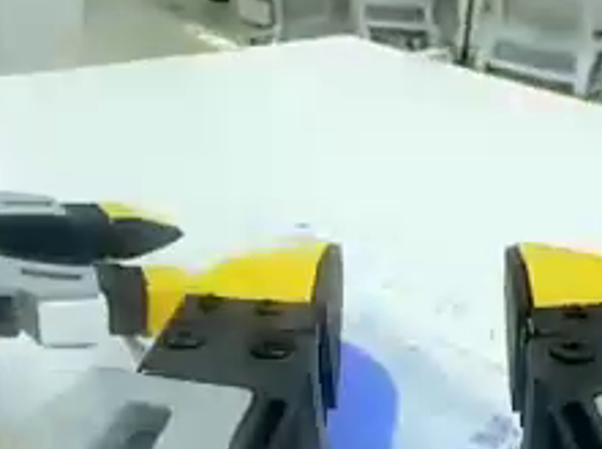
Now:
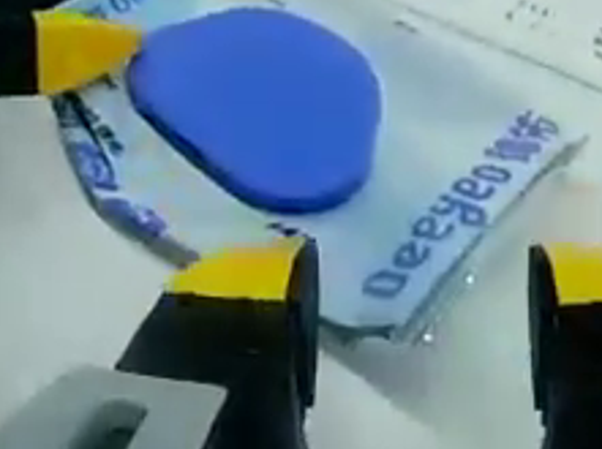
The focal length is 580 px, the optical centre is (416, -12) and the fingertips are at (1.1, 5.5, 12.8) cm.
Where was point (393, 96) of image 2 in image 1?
[406, 397]
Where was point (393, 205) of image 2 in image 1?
out of view
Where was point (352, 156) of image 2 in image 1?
[376, 441]
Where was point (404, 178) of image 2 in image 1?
out of view
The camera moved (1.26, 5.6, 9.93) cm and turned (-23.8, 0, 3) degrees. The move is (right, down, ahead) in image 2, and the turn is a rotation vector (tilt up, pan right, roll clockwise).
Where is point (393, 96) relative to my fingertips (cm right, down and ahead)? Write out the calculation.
In image 1: (406, 397)
Lens distortion: too large to triangulate
Depth by eye: about 21.0 cm
Right of the camera = (x - centre x) * depth / focal length = (393 - 416) * 21.0 / 580 = -0.8 cm
Down from the camera = (y - centre y) * depth / focal length = (96 - (-12)) * 21.0 / 580 = 3.9 cm
From the fingertips = (right, down, depth) - fingertips = (-0.8, 3.9, 21.0) - (1.1, 5.5, 12.8) = (-1.9, -1.6, 8.2) cm
Between the fingers? no
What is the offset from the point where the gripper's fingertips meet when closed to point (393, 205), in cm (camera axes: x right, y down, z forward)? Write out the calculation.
In image 1: out of view, so can't triangulate
Depth by eye: about 16.8 cm
Right of the camera: about -0.7 cm
Down from the camera: about 6.6 cm
From the fingertips = (right, down, depth) - fingertips = (-0.7, 6.6, 16.8) - (1.1, 5.5, 12.8) = (-1.8, 1.1, 4.0) cm
Between the fingers? no
